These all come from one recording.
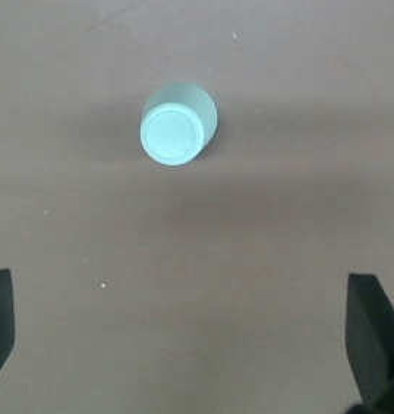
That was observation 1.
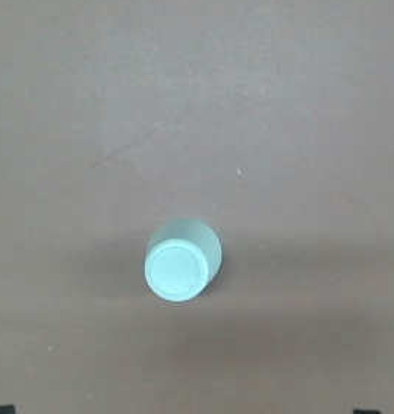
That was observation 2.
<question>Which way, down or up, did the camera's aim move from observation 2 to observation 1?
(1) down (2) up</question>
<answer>1</answer>
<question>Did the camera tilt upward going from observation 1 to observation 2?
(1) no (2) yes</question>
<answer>2</answer>
